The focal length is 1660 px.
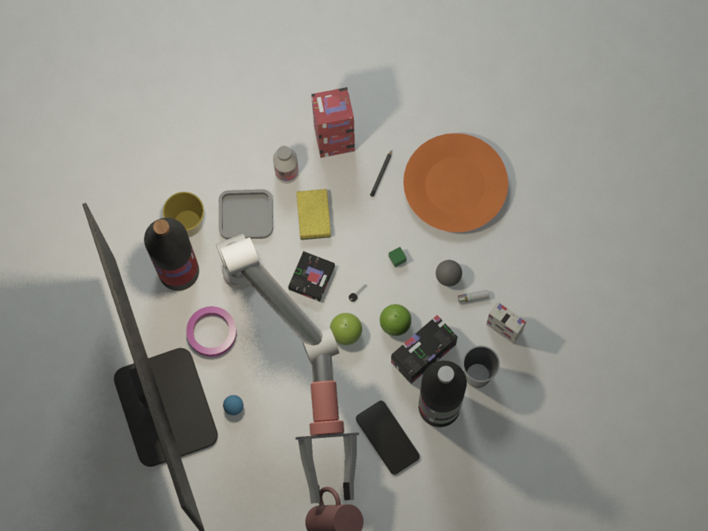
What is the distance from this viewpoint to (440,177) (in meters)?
3.571

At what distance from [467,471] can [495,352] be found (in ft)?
0.850

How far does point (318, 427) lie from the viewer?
321.1cm

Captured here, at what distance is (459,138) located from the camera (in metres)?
3.580

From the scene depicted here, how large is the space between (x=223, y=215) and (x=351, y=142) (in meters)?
0.316

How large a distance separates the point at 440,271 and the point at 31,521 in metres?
0.985

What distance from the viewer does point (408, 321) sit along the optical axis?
11.274ft

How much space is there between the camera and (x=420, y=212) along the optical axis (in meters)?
3.535

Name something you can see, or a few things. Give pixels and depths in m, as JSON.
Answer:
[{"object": "mug", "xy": [334, 515], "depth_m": 3.161}, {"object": "bottle", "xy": [285, 164], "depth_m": 3.480}]

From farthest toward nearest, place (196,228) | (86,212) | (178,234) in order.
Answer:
(196,228) > (178,234) > (86,212)

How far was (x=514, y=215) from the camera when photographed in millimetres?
3550

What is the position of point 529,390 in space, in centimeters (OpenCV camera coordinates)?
(36.4, 26.0, 344.2)

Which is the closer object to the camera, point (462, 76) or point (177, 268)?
point (177, 268)

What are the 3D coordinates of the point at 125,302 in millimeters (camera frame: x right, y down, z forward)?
(-439, 70, 3177)

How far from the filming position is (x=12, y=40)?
3.676 m

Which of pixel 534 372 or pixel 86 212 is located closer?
pixel 86 212

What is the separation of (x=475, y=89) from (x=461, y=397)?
0.773 metres

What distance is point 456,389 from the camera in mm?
3181
